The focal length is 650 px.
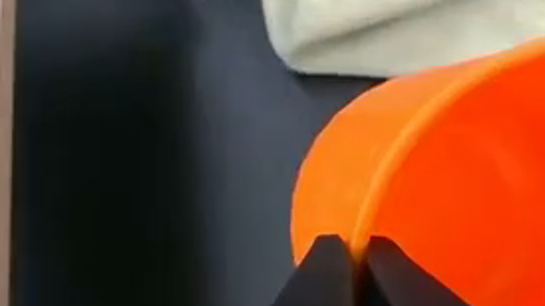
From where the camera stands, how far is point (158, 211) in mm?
428

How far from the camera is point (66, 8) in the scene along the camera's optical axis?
494mm

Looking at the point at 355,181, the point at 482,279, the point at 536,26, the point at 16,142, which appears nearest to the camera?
the point at 355,181

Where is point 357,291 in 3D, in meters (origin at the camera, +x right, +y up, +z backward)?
(0.012, -0.020, -0.091)

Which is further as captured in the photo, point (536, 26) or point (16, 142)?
point (16, 142)

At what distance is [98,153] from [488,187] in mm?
335

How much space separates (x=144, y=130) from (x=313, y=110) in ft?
0.390

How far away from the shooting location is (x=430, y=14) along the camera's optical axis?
15.00 inches

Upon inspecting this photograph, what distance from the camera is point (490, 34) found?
0.375 meters

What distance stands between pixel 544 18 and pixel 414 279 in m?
0.324

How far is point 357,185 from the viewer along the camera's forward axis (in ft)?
0.367

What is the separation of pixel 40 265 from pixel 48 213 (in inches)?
1.40

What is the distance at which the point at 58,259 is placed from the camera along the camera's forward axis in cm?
43.7

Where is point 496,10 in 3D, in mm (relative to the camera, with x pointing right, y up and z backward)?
(131, 83, -372)

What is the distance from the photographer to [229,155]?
0.425 meters

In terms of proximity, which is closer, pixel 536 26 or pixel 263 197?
pixel 536 26

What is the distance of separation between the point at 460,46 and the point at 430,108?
0.969ft

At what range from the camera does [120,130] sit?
452 mm

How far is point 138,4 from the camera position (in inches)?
18.79

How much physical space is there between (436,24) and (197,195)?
7.28 inches

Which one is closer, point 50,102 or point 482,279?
point 482,279

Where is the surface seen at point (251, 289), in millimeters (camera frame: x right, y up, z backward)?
(-12, -84, -397)

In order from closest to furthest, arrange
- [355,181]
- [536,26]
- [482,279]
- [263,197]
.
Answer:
1. [355,181]
2. [482,279]
3. [536,26]
4. [263,197]
